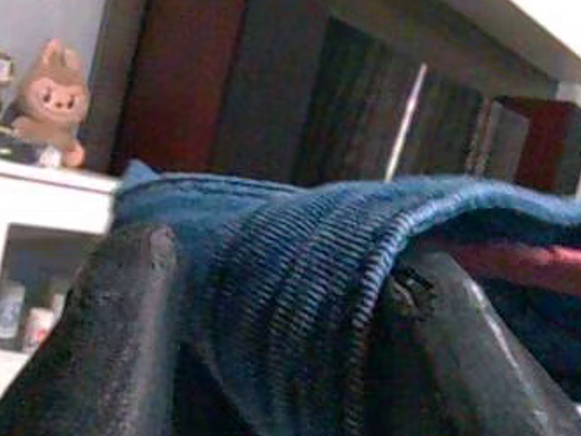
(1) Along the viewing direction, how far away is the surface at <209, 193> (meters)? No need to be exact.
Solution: about 0.12 meters
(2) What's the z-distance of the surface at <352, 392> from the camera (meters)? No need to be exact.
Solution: about 0.08 meters
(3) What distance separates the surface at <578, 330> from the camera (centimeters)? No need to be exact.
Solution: about 13 centimeters
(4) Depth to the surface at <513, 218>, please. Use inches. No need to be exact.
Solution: about 4 inches
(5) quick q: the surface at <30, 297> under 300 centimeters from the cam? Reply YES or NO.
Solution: YES
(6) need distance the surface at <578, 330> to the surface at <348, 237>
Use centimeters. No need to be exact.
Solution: about 6 centimeters
